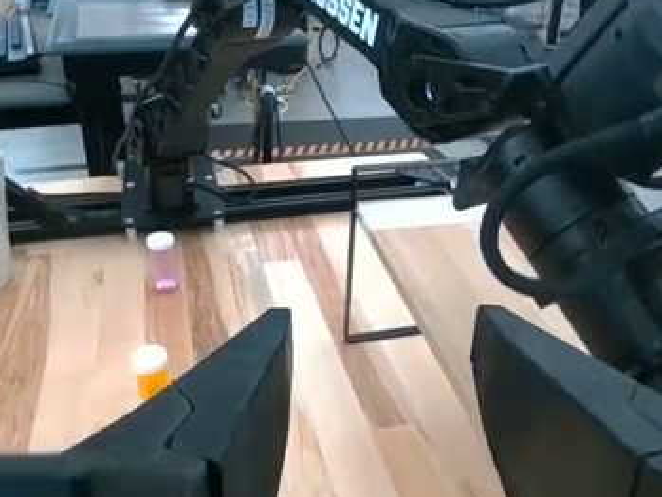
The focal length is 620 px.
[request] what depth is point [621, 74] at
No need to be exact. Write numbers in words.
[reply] Two hundred forty millimetres.
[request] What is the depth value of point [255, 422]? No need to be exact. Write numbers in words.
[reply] Seventy-eight millimetres.
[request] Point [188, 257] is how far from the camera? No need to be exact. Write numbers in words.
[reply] Seven hundred twenty-one millimetres.
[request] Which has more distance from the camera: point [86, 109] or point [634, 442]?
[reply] Point [86, 109].
